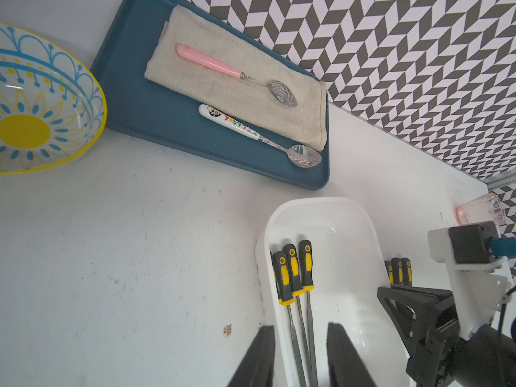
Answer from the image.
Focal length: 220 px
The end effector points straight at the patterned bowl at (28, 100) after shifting 10.2 inches to the left and 3.0 inches up.
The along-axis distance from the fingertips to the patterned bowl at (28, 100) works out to 7.0 inches.
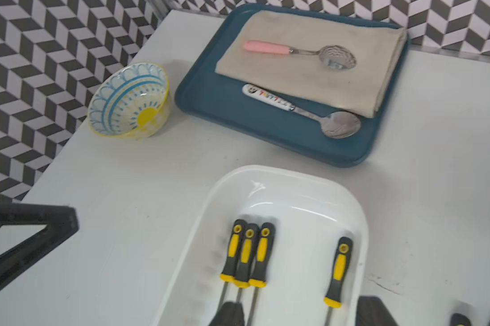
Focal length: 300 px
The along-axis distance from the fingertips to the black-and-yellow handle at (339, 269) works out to 5.9 inches.
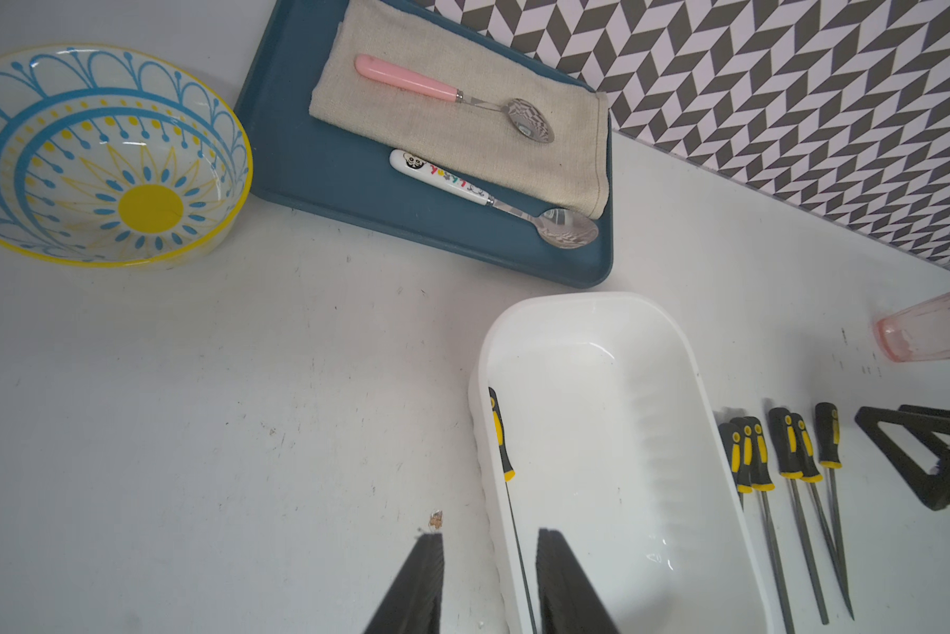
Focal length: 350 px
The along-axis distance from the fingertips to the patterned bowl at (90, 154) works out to 7.4 inches.
